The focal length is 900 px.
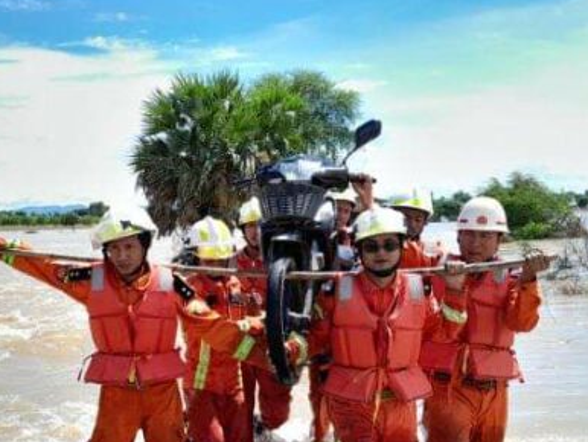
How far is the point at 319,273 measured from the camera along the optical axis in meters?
5.03

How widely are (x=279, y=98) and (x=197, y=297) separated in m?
9.42

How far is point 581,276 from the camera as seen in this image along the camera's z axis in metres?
21.4

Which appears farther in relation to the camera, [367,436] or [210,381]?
[210,381]

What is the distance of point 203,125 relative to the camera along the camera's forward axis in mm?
14014

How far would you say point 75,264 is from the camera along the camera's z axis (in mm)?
5140

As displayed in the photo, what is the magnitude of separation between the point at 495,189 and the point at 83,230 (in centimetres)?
4978

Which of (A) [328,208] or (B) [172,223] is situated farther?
(B) [172,223]

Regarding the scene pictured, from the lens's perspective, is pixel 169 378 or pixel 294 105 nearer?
pixel 169 378

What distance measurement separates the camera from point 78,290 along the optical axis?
5.05 meters

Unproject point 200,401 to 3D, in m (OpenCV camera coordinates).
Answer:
(-0.64, 1.24, 6.12)

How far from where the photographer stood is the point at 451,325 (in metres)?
5.33

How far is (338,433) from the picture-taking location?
496 centimetres

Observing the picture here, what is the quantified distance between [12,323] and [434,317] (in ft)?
42.4

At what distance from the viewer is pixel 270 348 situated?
4.90 m

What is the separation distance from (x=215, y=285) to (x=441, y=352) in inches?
64.6

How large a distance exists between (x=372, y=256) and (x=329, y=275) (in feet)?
0.91

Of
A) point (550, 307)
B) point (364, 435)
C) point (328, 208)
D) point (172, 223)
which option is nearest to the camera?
point (364, 435)

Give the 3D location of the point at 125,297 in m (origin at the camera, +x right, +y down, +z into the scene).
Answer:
(-0.93, 0.43, 4.94)

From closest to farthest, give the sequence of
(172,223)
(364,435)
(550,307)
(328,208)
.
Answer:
(364,435) → (328,208) → (172,223) → (550,307)

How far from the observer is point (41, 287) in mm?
26698

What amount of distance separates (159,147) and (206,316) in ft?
31.2

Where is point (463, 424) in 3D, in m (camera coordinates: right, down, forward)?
(1.00, 1.20, 5.39)
